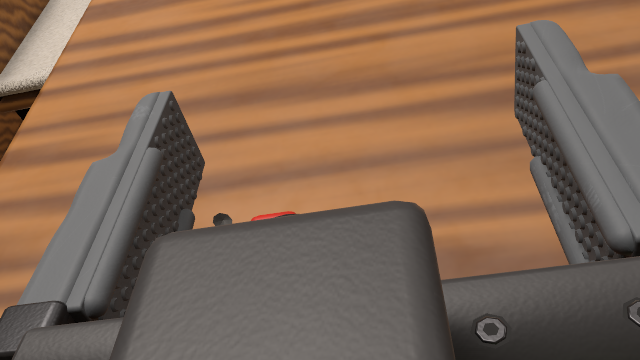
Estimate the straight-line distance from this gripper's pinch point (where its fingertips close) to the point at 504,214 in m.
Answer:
0.213

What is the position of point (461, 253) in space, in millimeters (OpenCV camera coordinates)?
(85, 44, 323)

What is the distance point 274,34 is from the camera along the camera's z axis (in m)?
0.538

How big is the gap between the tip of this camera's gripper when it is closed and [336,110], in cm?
28.3

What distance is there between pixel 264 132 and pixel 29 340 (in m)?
0.362

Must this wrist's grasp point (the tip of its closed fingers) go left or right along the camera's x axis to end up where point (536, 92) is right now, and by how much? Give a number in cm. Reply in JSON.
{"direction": "right", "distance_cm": 4.1}

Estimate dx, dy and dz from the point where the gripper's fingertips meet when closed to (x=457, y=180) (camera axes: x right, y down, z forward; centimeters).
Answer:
(8.5, 2.3, 20.5)

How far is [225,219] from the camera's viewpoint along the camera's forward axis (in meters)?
0.062

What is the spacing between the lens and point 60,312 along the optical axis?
0.098m

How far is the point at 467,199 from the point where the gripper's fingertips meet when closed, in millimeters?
215

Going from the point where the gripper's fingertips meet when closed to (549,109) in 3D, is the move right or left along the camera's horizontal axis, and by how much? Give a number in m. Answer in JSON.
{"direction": "right", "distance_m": 0.041}

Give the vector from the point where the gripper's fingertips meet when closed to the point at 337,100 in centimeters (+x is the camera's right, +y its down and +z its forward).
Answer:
(0.7, -4.3, 29.0)

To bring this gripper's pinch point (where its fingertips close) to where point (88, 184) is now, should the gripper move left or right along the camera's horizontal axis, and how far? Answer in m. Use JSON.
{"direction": "left", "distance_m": 0.061}

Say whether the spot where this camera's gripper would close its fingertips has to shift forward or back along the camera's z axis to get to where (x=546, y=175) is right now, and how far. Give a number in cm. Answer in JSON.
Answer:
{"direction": "back", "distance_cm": 2.8}

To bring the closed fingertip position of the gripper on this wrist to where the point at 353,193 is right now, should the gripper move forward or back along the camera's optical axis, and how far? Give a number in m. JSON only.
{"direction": "forward", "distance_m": 0.217}

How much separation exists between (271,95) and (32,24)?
1.157 meters

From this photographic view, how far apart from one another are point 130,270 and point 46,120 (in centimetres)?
46.8

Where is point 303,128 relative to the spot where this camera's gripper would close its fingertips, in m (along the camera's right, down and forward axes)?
(-0.020, -0.018, 0.275)

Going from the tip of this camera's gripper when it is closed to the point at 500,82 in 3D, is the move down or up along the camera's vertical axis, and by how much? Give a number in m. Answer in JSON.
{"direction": "up", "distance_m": 0.052}

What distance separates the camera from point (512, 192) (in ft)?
1.133
